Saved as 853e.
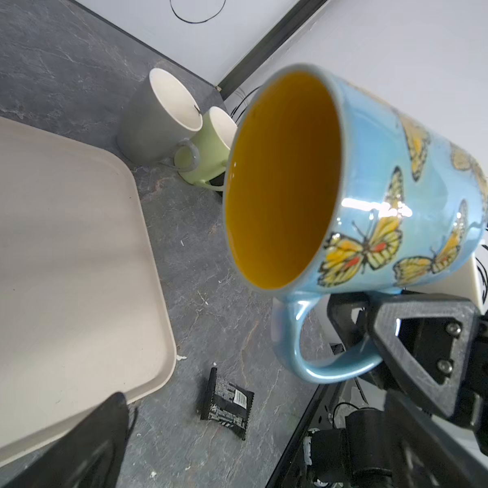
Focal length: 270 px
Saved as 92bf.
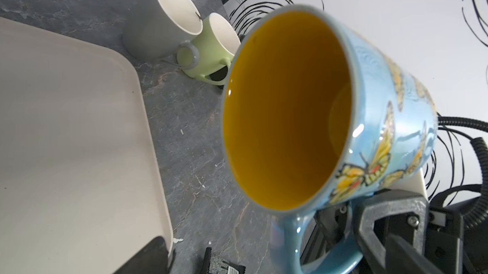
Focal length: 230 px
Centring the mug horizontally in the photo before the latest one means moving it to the left.
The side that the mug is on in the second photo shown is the left.
